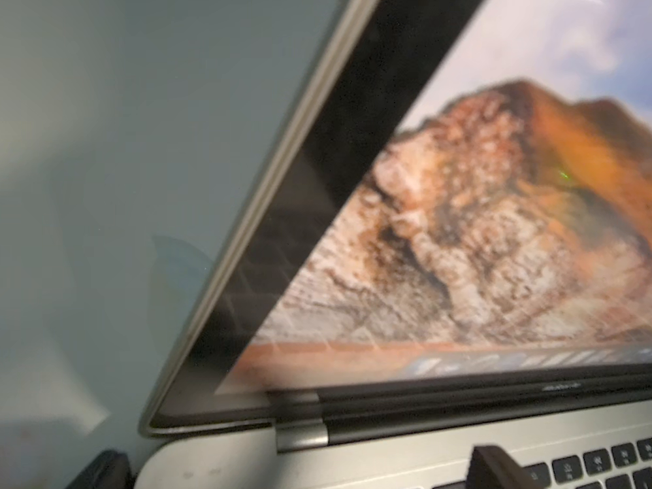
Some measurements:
In 3D, how far are the fingertips from the laptop? In cm, please.
6.7
